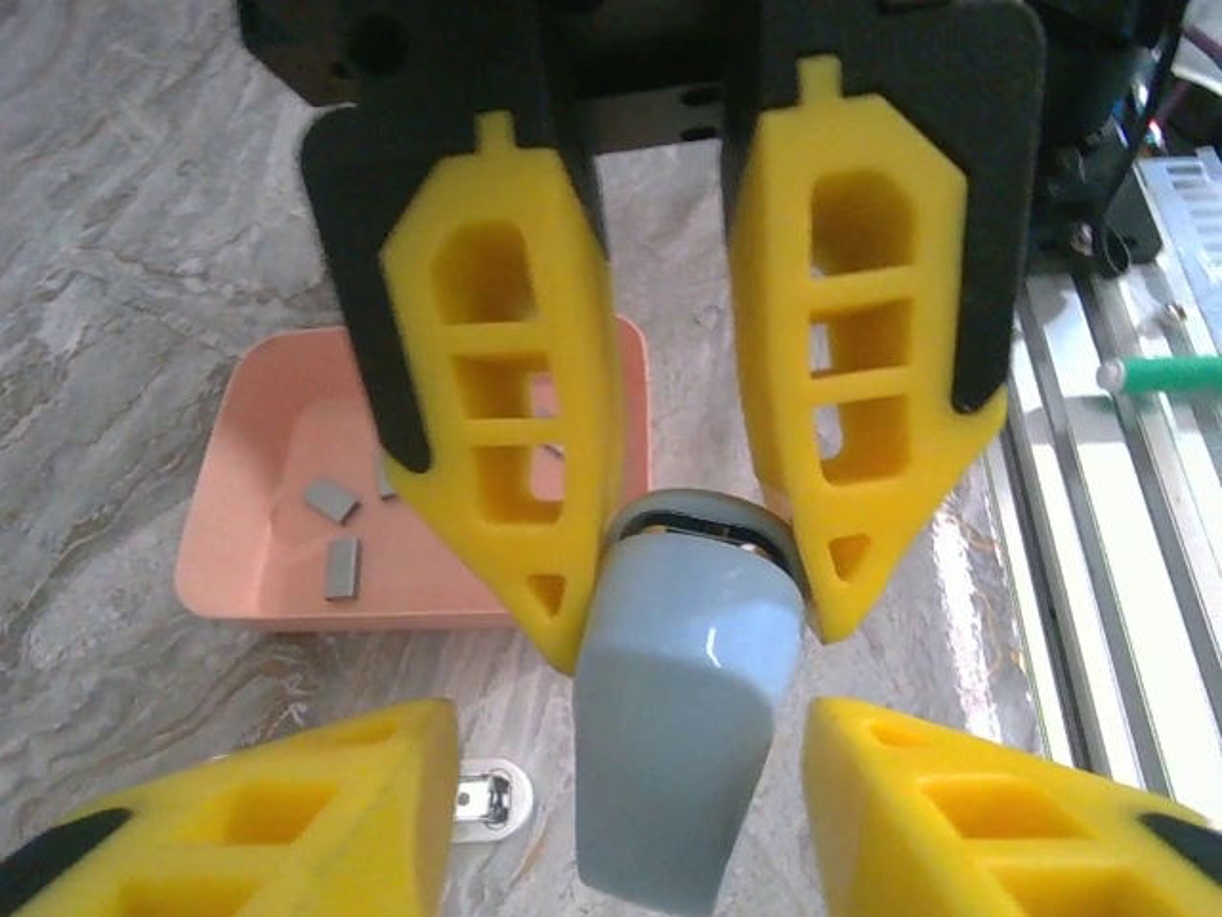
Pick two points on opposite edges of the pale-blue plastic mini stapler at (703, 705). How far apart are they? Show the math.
Physical size ≈ 2.3 cm
Edges: (577, 673), (775, 724)
Apparent size = √((775 - 577)² + (724 - 673)²) = 204 px
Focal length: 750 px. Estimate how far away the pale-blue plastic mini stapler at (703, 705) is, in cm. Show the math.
Depth = focal length × physical size / apparent size = 750 × 2.3 / 204 = 8.5 cm
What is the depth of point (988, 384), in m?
0.081
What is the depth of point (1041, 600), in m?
0.289
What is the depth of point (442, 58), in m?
0.073
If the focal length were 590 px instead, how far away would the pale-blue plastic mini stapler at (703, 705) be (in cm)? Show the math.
Depth = focal length × physical size / apparent size = 590 × 2.3 / 204 = 6.7 cm
